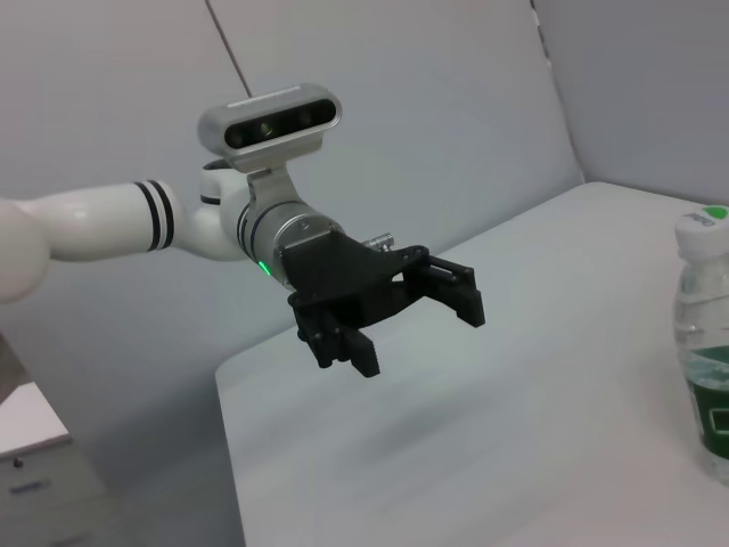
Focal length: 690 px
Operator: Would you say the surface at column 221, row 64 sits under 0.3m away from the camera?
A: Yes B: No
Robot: B
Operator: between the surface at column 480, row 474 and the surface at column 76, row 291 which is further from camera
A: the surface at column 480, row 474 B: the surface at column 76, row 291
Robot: B
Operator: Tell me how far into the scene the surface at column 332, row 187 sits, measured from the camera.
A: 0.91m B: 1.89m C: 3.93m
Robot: A
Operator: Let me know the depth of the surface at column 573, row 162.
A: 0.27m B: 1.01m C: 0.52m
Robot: B
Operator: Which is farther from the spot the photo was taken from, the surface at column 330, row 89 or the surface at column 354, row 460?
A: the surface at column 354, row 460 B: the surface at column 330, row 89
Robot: B
